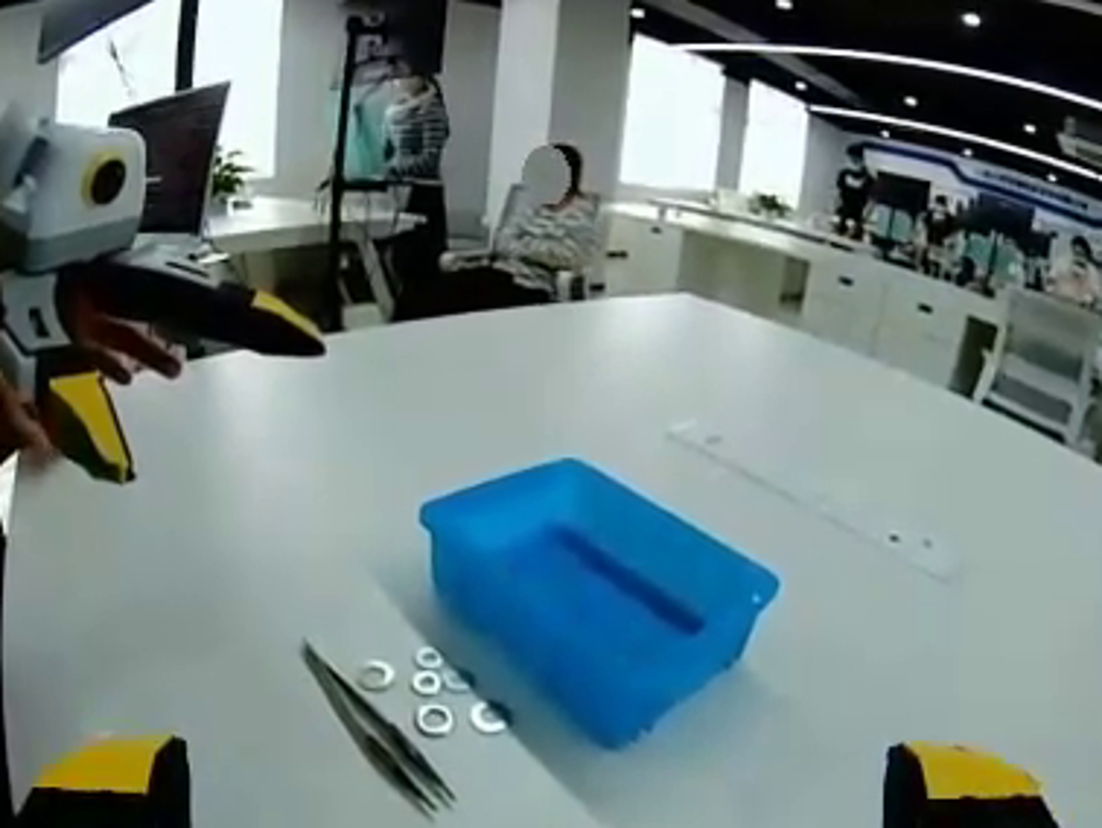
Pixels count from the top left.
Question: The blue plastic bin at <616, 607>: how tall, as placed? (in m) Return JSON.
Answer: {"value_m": 0.056}

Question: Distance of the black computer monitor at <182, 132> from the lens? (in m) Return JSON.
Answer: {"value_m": 0.677}

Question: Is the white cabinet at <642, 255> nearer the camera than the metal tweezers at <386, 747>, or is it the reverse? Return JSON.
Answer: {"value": "metal tweezers"}

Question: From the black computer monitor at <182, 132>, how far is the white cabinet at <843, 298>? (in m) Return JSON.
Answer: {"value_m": 2.542}

